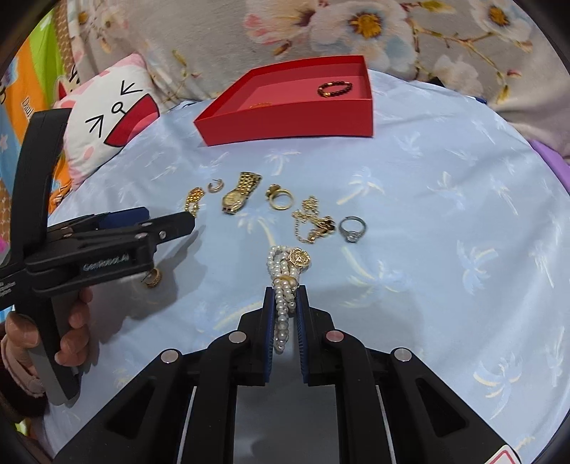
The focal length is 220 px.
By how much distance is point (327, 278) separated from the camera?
0.448ft

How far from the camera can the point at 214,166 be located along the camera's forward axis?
25.4cm

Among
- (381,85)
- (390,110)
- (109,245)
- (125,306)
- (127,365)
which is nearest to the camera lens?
(109,245)

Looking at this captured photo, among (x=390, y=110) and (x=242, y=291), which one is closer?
(x=242, y=291)

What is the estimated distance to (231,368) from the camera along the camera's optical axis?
0.198 feet

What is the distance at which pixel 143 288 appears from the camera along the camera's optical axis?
155mm

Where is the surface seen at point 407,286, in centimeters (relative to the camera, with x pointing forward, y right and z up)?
(12.1, 7.5, -2.9)

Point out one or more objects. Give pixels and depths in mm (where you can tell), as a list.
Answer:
- red box (285, 123): 243 mm
- pearl bracelet (285, 285)
- gold watch (239, 195): 194 mm
- cat-face cushion (110, 121)
- silver ring (352, 224)
- dark bead bracelet (334, 88)

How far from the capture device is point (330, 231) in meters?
0.159

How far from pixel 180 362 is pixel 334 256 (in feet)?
0.373

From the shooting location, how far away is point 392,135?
0.751ft

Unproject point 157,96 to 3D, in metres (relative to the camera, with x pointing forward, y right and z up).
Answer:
(0.493, -0.399, 0.445)

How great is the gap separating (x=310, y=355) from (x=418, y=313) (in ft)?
0.261

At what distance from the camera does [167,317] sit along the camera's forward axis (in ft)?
0.443

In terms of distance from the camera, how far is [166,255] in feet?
0.570

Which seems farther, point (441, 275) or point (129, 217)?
point (129, 217)

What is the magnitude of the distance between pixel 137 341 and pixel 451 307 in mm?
217

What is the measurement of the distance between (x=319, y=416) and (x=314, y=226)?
5.06 inches
